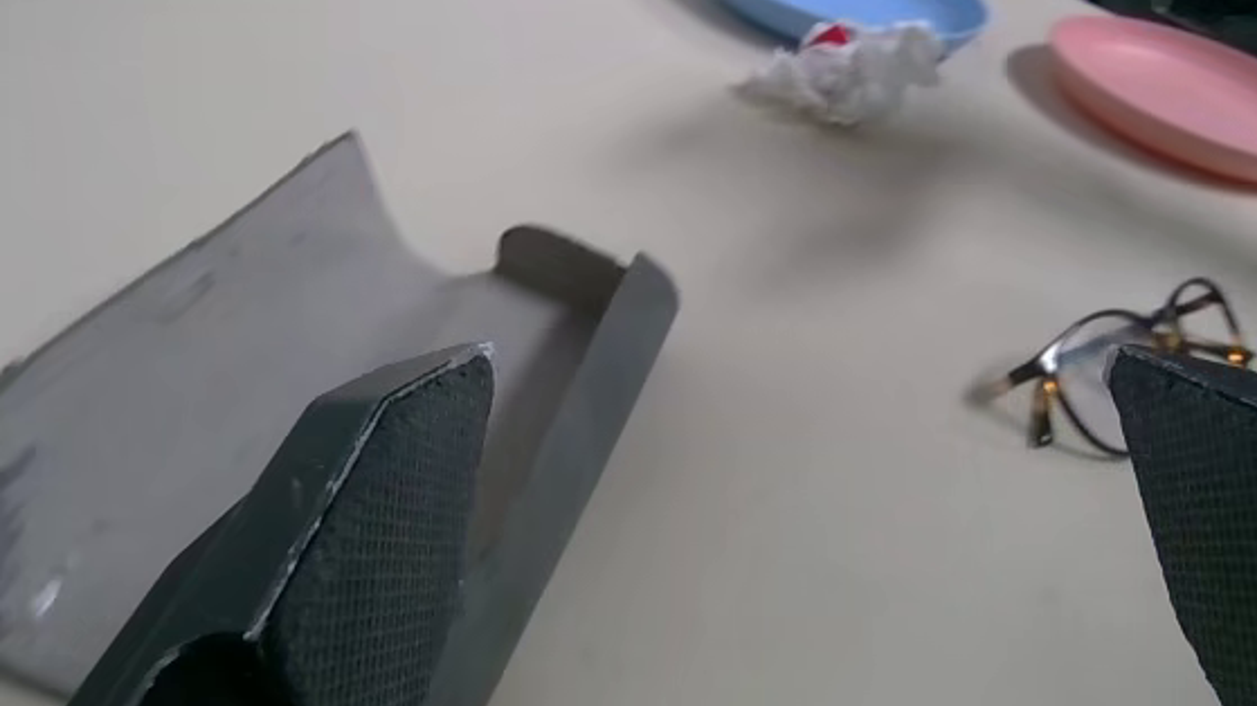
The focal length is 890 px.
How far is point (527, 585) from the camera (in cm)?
18.5
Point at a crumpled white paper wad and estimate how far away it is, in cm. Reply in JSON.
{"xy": [851, 68], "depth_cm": 41.7}
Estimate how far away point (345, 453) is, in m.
0.068
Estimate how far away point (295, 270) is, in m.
0.238
